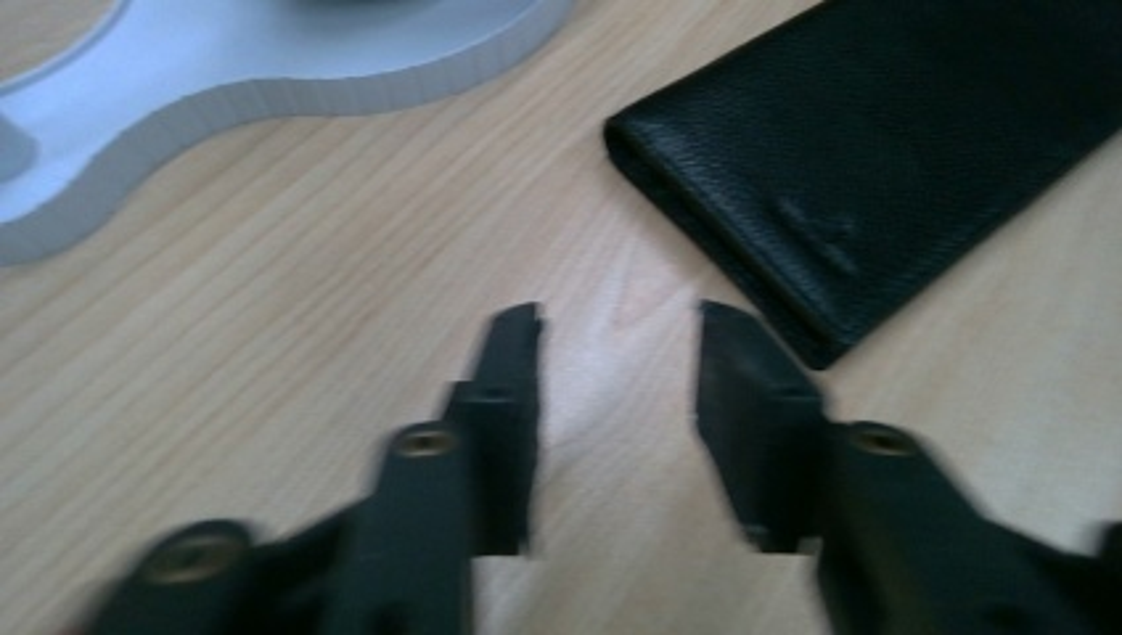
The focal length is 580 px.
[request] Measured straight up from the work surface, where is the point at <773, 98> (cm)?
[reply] It's 1.7cm up.
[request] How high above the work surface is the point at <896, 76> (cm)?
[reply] Its height is 1.6cm.
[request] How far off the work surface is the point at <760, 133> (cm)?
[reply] It's 1.7cm up.
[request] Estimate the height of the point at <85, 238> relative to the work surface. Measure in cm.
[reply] It's 0.0cm up.
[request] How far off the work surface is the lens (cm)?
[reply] The camera is at 14.0cm.
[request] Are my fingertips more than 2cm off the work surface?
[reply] yes
